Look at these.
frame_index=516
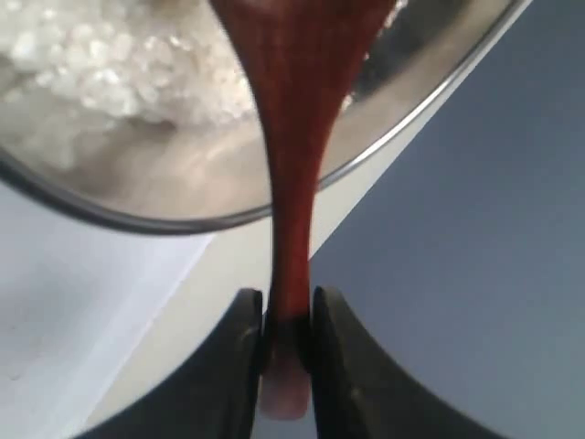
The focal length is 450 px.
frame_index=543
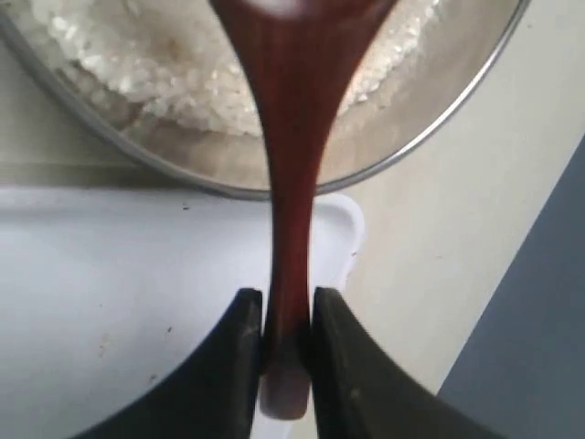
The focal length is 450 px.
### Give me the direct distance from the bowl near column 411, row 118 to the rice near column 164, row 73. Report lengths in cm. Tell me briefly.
I get 7.2 centimetres.

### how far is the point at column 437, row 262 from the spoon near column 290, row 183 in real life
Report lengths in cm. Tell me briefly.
About 23.7 centimetres, straight-line.

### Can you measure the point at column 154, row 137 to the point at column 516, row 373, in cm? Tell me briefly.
It's about 38.6 centimetres.

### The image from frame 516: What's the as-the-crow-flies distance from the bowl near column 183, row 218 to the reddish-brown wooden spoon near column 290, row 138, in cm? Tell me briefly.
Around 2.4 centimetres, point to point.

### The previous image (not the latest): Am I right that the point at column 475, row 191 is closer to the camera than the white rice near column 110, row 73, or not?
No

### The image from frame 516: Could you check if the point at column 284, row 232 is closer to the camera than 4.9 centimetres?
No

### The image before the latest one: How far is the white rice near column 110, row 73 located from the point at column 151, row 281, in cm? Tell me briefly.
That's roughly 16.6 centimetres.

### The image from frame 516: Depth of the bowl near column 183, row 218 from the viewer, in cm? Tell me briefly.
8.3 centimetres or so.

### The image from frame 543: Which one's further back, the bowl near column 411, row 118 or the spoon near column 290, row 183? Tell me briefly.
The bowl lies farther out.

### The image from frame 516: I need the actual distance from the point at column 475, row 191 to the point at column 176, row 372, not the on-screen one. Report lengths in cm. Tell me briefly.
approx 37.2 centimetres

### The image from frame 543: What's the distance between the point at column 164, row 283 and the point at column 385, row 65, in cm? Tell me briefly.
Approximately 12.2 centimetres.

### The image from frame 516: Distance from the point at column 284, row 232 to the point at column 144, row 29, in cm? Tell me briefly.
Close to 4.7 centimetres.

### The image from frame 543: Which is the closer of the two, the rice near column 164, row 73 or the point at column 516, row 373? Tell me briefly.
The rice near column 164, row 73, it seems.

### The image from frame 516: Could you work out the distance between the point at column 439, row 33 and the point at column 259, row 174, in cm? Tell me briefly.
About 6.4 centimetres, straight-line.

